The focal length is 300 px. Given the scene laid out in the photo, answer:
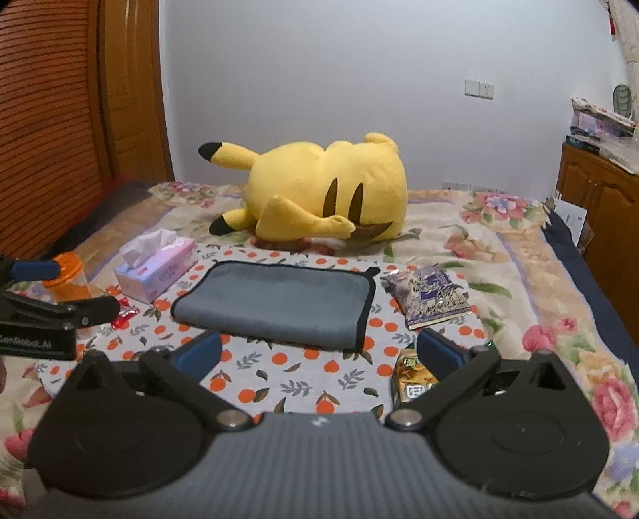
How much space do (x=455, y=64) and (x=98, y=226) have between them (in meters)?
1.800

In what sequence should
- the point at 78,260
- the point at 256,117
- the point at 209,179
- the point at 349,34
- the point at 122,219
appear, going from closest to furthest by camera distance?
the point at 78,260 → the point at 122,219 → the point at 349,34 → the point at 256,117 → the point at 209,179

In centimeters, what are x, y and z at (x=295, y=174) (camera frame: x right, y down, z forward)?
(-5.8, -19.8, 64.4)

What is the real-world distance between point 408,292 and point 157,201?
885mm

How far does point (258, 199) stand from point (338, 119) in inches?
45.25

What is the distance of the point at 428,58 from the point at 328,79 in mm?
583

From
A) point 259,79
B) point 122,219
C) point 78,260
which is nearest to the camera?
point 78,260

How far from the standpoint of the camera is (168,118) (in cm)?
174.1

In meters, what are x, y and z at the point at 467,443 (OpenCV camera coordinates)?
(0.028, 0.035, 0.044)

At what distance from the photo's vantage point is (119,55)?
1.136 metres

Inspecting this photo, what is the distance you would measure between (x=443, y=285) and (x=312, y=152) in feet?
1.395

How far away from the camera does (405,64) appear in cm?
130.2

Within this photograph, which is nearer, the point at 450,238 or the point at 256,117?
the point at 450,238

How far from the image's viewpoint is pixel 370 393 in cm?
33.0

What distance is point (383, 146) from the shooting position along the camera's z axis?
0.647 m

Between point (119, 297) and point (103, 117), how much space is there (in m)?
0.748

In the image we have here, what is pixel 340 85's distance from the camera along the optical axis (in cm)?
144.8

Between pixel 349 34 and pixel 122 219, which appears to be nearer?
pixel 122 219

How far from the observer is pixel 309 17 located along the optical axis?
4.104ft

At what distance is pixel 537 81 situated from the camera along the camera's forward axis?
43.80 inches

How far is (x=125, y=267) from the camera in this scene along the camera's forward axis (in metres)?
0.471

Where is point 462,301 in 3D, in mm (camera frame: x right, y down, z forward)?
(233, 64, 446)

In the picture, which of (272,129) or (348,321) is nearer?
(348,321)
